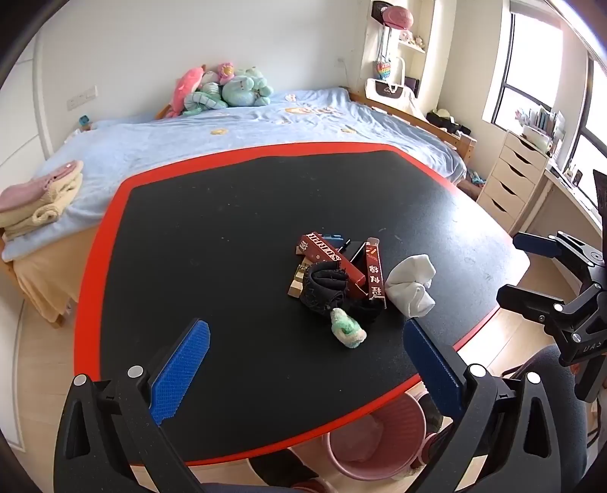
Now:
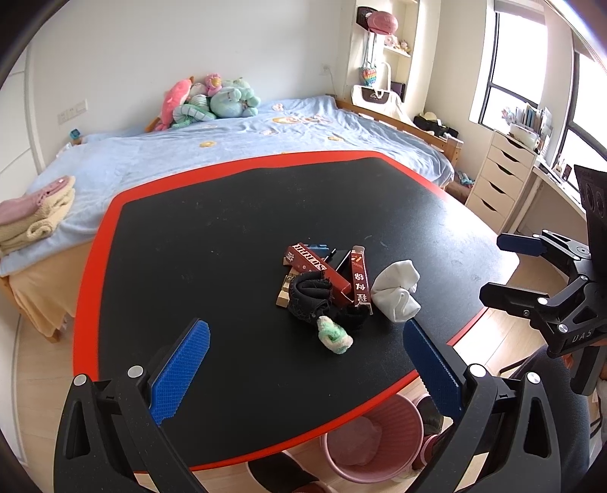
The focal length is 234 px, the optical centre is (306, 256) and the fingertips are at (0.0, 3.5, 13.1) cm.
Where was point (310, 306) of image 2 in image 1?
[325, 297]
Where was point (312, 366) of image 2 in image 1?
[322, 361]
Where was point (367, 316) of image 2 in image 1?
[381, 310]
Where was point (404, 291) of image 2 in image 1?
[420, 286]
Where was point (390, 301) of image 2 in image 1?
[405, 295]
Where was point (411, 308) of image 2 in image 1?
[425, 303]
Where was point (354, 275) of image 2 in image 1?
[369, 267]
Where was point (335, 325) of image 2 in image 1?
[349, 318]
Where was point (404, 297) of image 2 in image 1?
[420, 292]
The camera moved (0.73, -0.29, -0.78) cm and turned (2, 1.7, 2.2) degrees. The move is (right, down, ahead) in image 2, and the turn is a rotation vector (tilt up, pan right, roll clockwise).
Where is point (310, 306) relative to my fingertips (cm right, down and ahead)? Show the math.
Same point in image 1: (325, 297)
Lens distortion: small
Without the rotation = (325, 297) rotated by (-2, -1.7, -2.2) degrees = (320, 305)
Shift in x = 320 − 310 = 10 px
Pixels from centre = 320 − 306 = 14 px
Depth = (focal length × move right − pixels from centre × move ahead) ÷ shift = (234 × 0.73 − 14 × (-0.78)) ÷ 10 = (170.82 − (-10.92)) ÷ 10 = 181.74 ÷ 10 = 18.2 cm
Right of the camera = (x − centre x) × depth ÷ focal length = (310 − 306) × 18.2 ÷ 234 = 0.3 cm
Down from the camera = (y − centre y) × depth ÷ focal length = (306 − 256) × 18.2 ÷ 234 = 3.9 cm
From the fingertips = (right, down, depth) − fingertips = (0.3, 3.9, 18.2) − (0.0, 3.5, 13.1) = (0.3, 0.4, 5.1) cm
Would closing now pinch that exact spot? no
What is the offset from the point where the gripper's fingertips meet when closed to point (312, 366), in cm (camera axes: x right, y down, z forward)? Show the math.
Same point in image 1: (322, 361)
Lens distortion: small
Without the rotation = (322, 361) rotated by (-2, -1.7, -2.2) degrees = (319, 370)
Shift in x = 319 − 312 = 7 px, too small to triangulate
Depth ≈ 19.0 cm
Right of the camera ≈ 0.4 cm
Down from the camera ≈ 9.7 cm
From the fingertips = (right, down, depth) − fingertips = (0.4, 9.7, 19.0) − (0.0, 3.5, 13.1) = (0.4, 6.2, 5.9) cm
Would closing now pinch that exact spot? no
